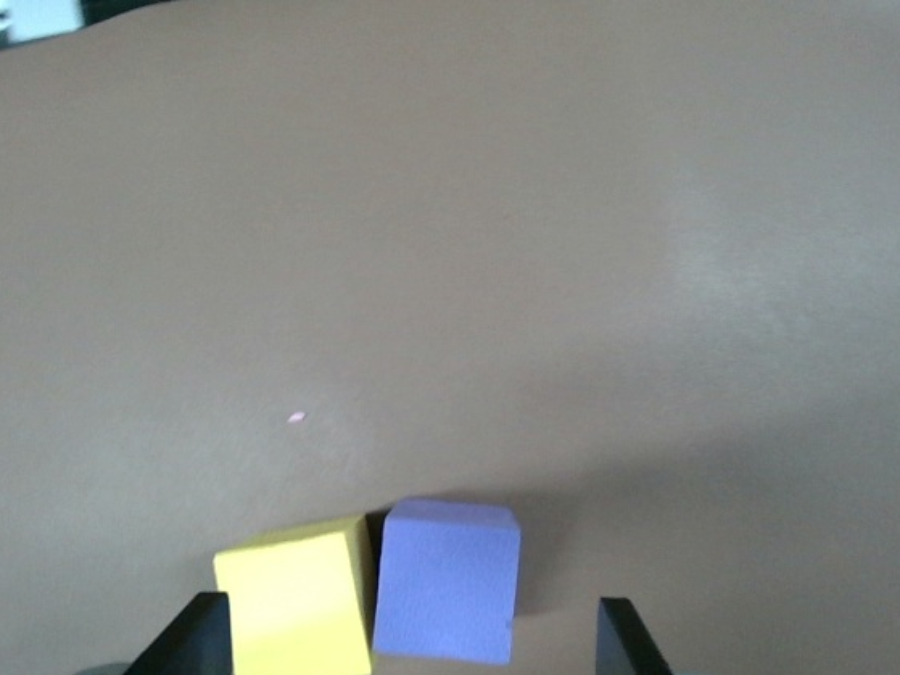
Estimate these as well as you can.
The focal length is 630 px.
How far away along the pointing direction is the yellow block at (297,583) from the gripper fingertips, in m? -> That'd be 0.104 m.
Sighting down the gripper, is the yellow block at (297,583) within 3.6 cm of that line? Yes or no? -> no
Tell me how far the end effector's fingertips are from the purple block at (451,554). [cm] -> 10.7 cm away.
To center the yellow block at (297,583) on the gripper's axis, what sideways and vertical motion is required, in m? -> It's 0.058 m left and 0.030 m down in the gripper's frame.
